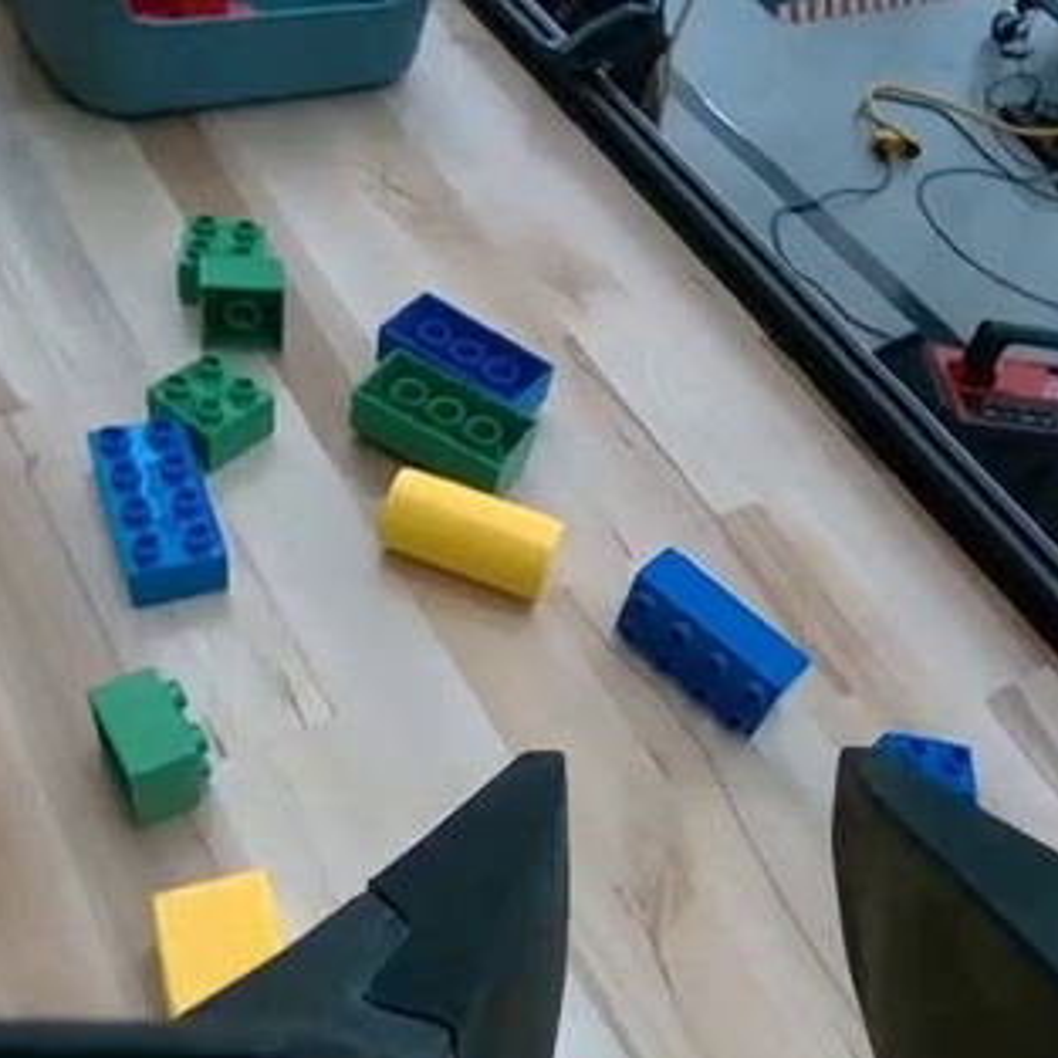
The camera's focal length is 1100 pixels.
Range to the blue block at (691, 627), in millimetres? 374 millimetres
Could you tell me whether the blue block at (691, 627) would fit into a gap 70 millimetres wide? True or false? true
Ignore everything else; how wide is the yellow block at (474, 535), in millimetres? 29 millimetres
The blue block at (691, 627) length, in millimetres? 62 millimetres
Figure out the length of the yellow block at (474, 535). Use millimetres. 60 millimetres
